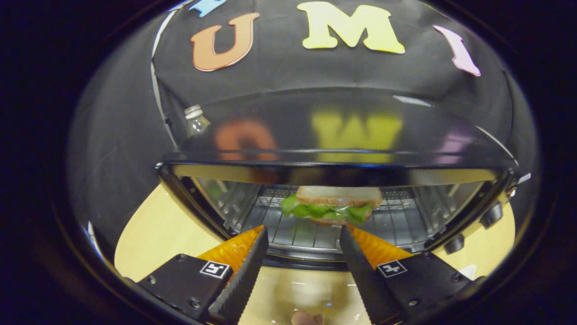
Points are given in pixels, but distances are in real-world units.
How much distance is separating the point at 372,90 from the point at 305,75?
8.70 inches

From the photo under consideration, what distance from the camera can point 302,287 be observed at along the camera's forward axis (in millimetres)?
155

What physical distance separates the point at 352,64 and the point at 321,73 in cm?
10.8

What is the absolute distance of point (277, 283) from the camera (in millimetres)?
165

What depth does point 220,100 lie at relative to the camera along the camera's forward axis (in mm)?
496

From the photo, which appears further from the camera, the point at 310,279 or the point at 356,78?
the point at 356,78

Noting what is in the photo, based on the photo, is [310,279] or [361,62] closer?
[310,279]

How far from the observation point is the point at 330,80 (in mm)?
422

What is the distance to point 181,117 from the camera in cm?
44.8

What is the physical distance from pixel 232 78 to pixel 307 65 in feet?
0.838

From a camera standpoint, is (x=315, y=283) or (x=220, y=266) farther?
(x=315, y=283)

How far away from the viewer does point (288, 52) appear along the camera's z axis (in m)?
0.385

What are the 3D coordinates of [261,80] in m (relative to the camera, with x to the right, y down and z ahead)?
(-0.091, -0.303, 0.447)

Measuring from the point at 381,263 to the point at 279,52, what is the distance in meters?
0.573

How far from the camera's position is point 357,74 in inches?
15.34

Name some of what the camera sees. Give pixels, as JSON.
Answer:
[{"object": "black electric oven", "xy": [336, 134]}, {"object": "sandwich", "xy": [333, 205]}]

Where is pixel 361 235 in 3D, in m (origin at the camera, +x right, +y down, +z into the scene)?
(0.062, 0.070, 0.112)

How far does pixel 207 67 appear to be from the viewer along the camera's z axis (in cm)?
44.2
